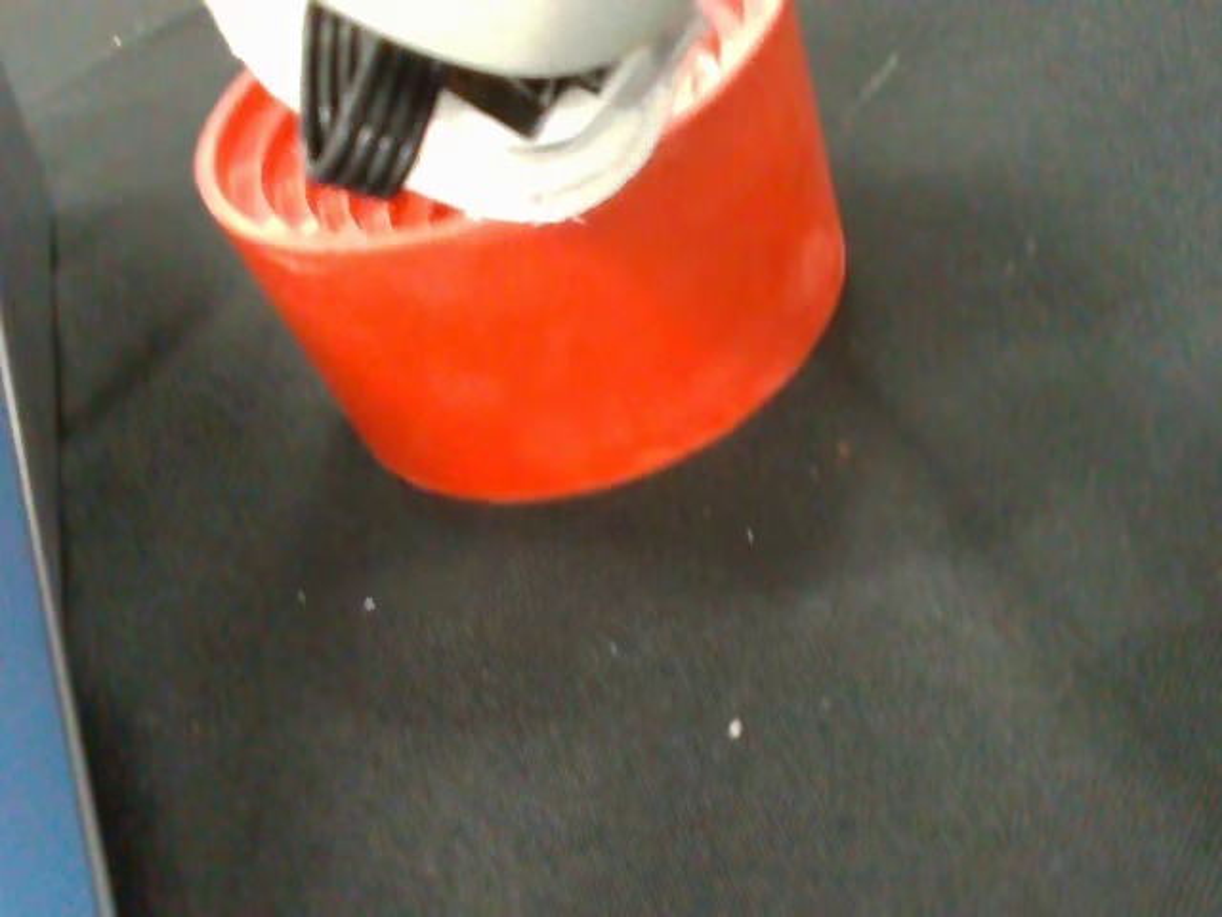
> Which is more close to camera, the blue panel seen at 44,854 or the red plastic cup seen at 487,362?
The blue panel
